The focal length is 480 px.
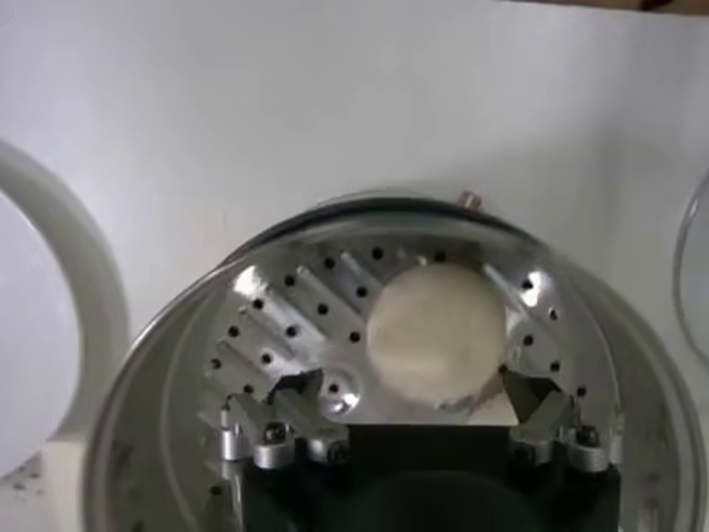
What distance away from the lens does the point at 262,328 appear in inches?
10.97

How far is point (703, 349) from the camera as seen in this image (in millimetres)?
424

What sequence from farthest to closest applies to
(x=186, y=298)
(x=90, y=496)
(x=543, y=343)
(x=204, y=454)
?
(x=204, y=454)
(x=543, y=343)
(x=90, y=496)
(x=186, y=298)

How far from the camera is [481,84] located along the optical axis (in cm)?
39.2

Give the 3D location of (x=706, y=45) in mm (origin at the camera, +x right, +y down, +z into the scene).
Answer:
(299, -187, 382)

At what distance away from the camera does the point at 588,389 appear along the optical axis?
0.28 meters

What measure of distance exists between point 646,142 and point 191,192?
1.293ft

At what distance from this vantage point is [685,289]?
414 mm

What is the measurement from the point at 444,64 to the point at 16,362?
1.462ft

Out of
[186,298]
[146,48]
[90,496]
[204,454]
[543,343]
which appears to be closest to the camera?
[186,298]

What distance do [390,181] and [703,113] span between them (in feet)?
0.92

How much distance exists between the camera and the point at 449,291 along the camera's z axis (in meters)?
0.24

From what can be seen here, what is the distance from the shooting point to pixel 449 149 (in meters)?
0.40

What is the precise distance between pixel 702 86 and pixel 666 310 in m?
0.20

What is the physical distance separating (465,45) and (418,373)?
0.28 m

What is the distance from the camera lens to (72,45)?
38.9 centimetres

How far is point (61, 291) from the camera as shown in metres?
0.41

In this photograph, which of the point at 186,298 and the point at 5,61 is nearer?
the point at 186,298

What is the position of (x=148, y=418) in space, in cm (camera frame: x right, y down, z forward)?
(-11.6, 8.6, 27.8)

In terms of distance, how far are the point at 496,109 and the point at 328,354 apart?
0.26 meters

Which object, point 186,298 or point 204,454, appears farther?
point 204,454

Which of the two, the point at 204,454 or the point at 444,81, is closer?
the point at 204,454

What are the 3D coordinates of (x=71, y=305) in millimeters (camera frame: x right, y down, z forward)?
(-230, 33, 408)
